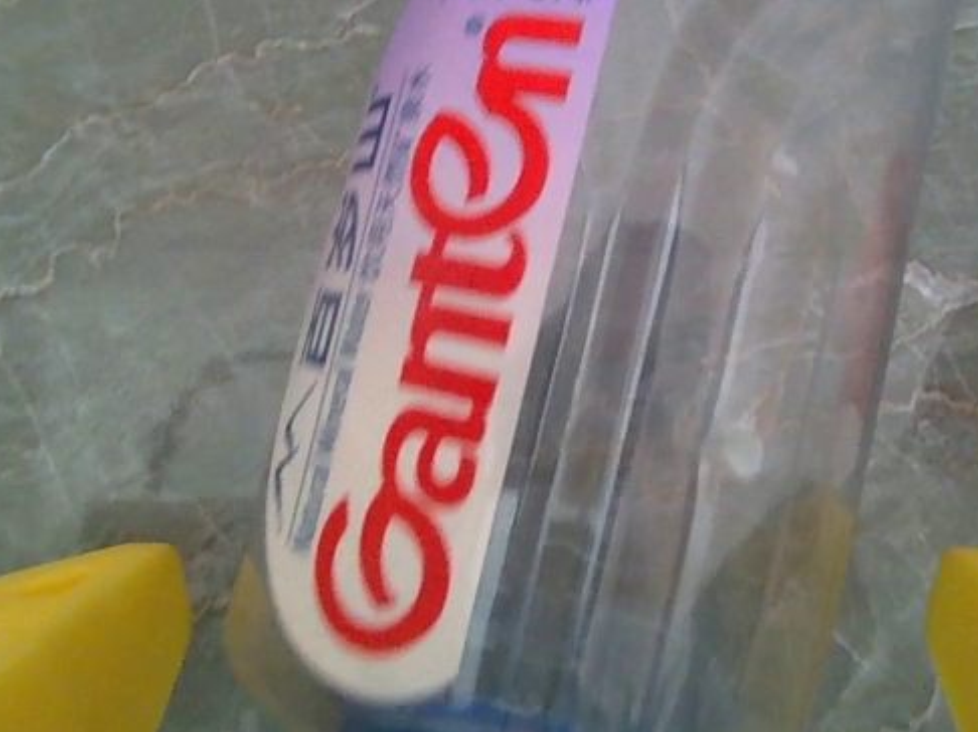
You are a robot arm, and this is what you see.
<question>Move the end effector until it points at the bottle at (580, 407) — how far in each direction, sideways and vertical? (in millimeters)</question>
<answer>right by 2 mm, up by 41 mm</answer>
<question>Could you estimate how far the bottle at (580, 407) is from the camera? (in millimeters)</question>
<answer>55 mm</answer>
